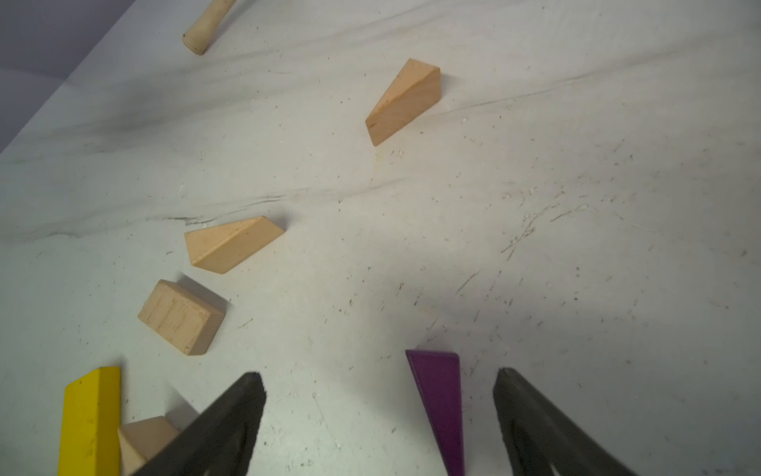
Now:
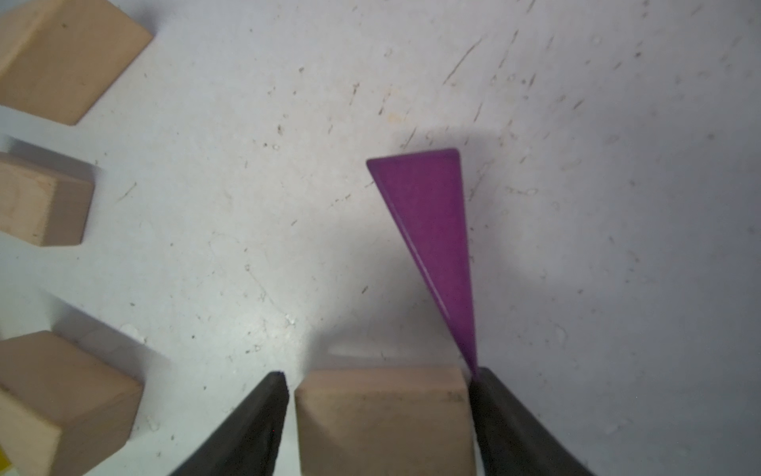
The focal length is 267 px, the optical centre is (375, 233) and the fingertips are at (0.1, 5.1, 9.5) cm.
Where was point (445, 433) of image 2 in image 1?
out of view
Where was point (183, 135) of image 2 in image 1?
[289, 293]
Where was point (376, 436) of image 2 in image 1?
out of view
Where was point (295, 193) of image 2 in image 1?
[354, 347]
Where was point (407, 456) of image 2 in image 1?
out of view
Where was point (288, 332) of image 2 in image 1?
[334, 454]
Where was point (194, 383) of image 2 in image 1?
out of view
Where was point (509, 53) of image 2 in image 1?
[496, 283]
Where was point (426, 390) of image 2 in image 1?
out of view
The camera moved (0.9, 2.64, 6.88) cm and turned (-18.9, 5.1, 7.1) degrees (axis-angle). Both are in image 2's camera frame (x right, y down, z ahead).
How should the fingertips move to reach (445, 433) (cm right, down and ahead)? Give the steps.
Match in image 1: out of view, so can't triangulate
Depth ≈ 8.2 cm
Right of the camera ≈ 2.1 cm
Down from the camera ≈ 5.7 cm
From the fingertips = (right, down, depth) - fingertips = (2.1, 5.7, 8.2) - (0.1, 5.1, 9.5) = (2.0, 0.6, -1.3) cm
Would closing now pinch that exact spot? maybe
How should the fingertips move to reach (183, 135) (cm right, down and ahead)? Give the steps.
Match in image 1: (289, 293)
Lens distortion: small
Without the rotation = (289, 293) rotated by (18.9, -5.1, -7.1) degrees = (267, 216)
Parallax in x = 267 - 183 = 84 px
Pixels from centre = 267 - 375 = -108 px
Depth = (focal length * move right - pixels from centre * move ahead) / parallax = (267 * 0.9 - (-108) * 6.88) / 84 = (240.3 - (-743.04)) / 84 = 983.34 / 84 = 11.7 cm
Right of the camera ≈ -8.4 cm
Down from the camera ≈ -4.0 cm
From the fingertips = (right, down, depth) - fingertips = (-8.4, -4.0, 11.7) - (0.1, 5.1, 9.5) = (-8.5, -9.1, 2.2) cm
Would closing now pinch that exact spot? no
